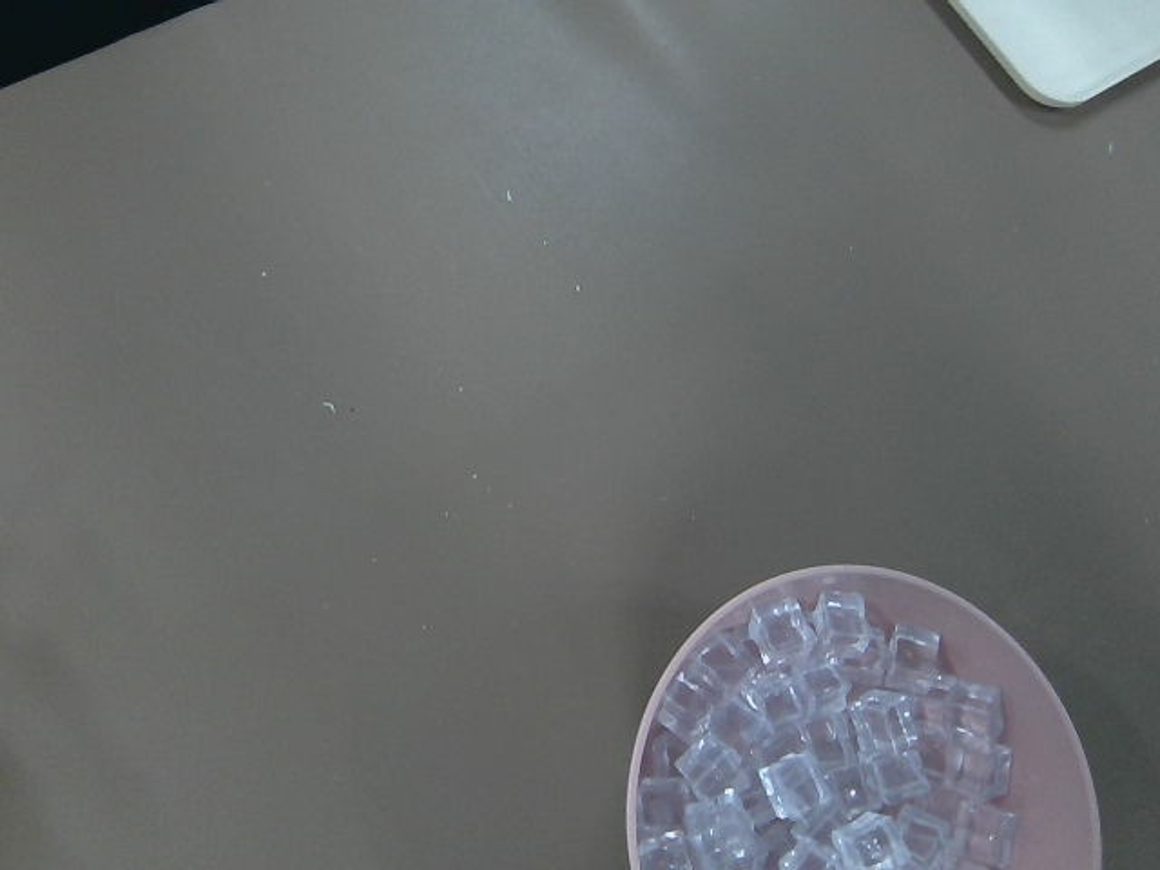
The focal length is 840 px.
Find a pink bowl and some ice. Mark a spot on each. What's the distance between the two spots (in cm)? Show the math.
Pink bowl: pixel (1053, 796), depth ≈ 36.2 cm
Ice: pixel (783, 635), depth ≈ 38.0 cm
Difference across the image ≈ 13.1 cm
Depth difference = 38.0 - 36.2 = 1.8 cm
Total distance = sqrt(difference across the image^2 + depth difference^2) = sqrt(13.1^2 + 1.8^2) = 13.2 cm
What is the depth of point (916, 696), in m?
0.39
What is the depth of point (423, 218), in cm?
48.9
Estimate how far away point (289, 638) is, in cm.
41.1
